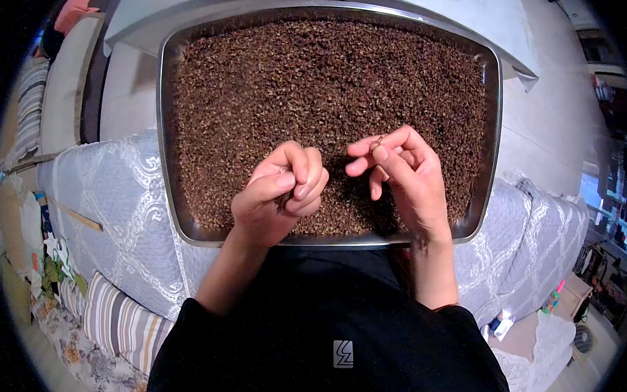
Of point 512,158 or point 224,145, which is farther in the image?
point 512,158

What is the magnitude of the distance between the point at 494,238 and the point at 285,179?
61.1 centimetres

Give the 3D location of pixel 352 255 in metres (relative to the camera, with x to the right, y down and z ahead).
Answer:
(0.063, 0.097, 0.338)

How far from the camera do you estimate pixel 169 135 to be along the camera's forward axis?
0.31 m

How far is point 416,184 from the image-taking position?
0.20m

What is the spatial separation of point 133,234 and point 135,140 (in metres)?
0.25

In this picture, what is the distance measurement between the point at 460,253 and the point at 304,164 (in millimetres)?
518

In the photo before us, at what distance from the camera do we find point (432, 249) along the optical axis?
0.24m

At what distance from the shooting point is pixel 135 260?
0.45 meters

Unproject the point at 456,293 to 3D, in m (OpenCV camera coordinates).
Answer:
(0.255, 0.172, 0.293)

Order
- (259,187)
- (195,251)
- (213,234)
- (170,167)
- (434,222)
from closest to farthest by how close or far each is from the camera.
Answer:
(259,187) → (434,222) → (170,167) → (213,234) → (195,251)

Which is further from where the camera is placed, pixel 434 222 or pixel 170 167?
pixel 170 167

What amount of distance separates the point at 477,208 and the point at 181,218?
57.3 cm

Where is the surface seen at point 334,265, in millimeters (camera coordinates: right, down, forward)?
(32, 107, 320)

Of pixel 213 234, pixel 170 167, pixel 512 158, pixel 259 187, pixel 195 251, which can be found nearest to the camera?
pixel 259 187

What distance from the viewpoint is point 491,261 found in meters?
0.46

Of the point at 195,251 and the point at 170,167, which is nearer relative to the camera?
the point at 170,167

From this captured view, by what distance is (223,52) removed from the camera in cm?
25.9

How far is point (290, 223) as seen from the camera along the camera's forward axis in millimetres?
265

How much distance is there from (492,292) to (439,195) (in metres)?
0.67

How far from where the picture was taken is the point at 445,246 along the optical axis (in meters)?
0.23

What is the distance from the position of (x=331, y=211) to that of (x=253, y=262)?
0.15 meters

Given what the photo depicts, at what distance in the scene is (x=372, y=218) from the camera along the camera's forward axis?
1.172 feet
